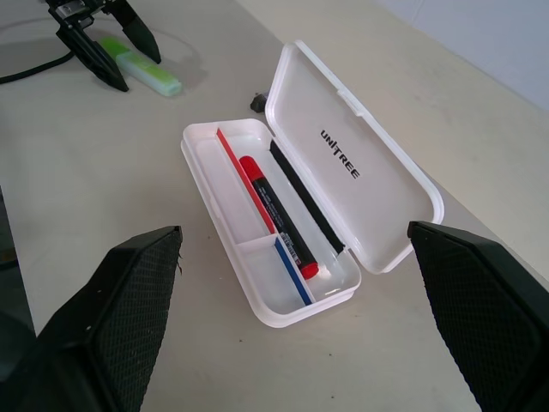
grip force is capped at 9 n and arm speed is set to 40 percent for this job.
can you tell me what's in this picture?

an open white case with a red and black marker inside sits on a pale table between two dark gripper fingers, with a light green marker and another black gripper at the top left.

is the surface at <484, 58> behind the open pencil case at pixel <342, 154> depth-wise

Yep.

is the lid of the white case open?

yes, it's open

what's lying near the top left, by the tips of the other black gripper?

it's a light green marker that looks like a highlighter.

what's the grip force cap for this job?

9 n

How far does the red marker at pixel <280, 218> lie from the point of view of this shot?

27.9 centimetres.

